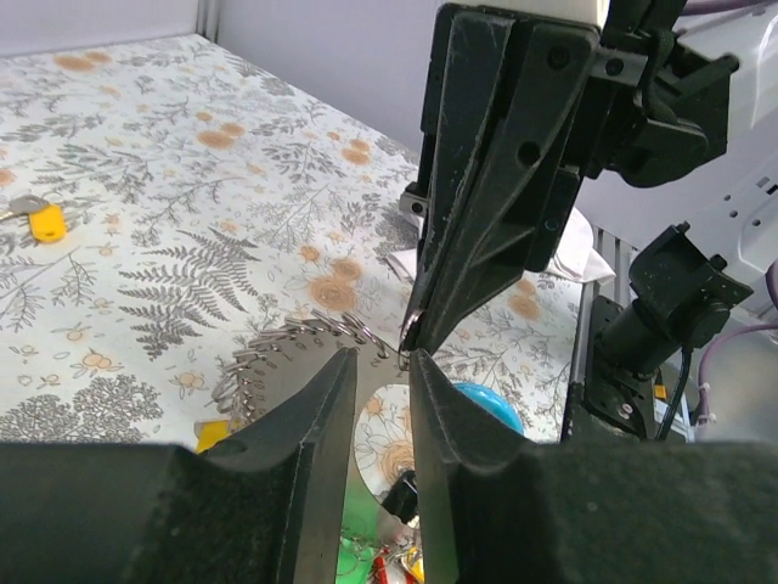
How far ahead along the tool axis is the yellow-headed key at (x=46, y=222) from the TCP? (Unit: metres)
=> 0.201 meters
Give the horizontal offset in the image from the fingertips to the yellow-headed key at (x=46, y=222). (Unit: metres)
=> 0.268 meters to the left
